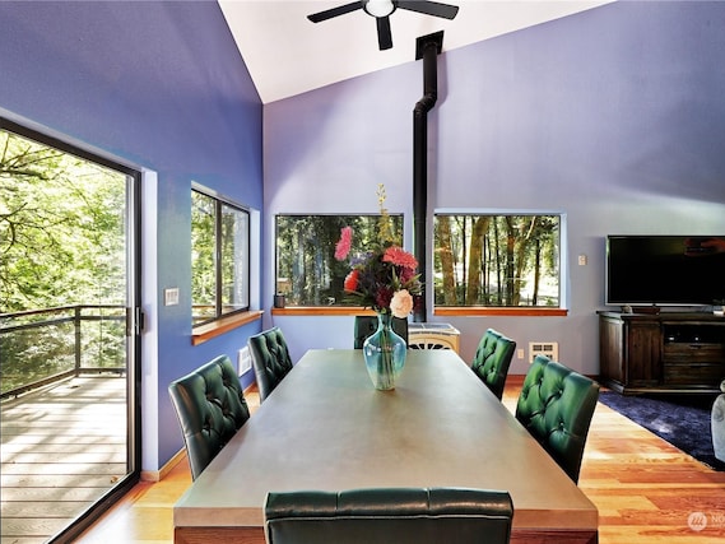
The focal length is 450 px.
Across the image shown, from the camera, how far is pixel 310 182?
190 inches

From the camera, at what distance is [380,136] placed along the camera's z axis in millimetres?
4770

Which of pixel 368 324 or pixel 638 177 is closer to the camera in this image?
pixel 368 324

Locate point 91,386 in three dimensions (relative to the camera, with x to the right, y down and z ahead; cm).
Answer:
(-146, 62, 246)

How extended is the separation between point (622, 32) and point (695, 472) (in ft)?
14.0

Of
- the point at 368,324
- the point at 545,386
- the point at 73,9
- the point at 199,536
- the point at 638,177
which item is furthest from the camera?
the point at 638,177

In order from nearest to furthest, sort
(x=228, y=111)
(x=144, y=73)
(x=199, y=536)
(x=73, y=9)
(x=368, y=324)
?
(x=199, y=536)
(x=73, y=9)
(x=144, y=73)
(x=368, y=324)
(x=228, y=111)

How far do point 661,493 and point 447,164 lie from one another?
338cm

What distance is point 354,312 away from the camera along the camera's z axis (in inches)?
189

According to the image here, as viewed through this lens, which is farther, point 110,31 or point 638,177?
point 638,177

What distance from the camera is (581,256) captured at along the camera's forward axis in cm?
465

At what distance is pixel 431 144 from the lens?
474cm

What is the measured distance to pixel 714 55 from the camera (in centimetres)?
457

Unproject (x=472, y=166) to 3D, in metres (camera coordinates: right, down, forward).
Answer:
(1.17, -1.12, 4.71)

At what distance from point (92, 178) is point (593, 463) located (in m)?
3.33

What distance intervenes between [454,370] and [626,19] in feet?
15.0

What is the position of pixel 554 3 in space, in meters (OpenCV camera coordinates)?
(1.89, -2.64, 4.34)

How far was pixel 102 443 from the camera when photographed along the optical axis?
2.59 meters

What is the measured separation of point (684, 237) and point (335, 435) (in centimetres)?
465

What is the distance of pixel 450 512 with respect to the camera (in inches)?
25.0

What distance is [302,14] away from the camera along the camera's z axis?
362 centimetres

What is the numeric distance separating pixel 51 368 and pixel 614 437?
140 inches

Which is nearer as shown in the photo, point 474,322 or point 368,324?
point 368,324
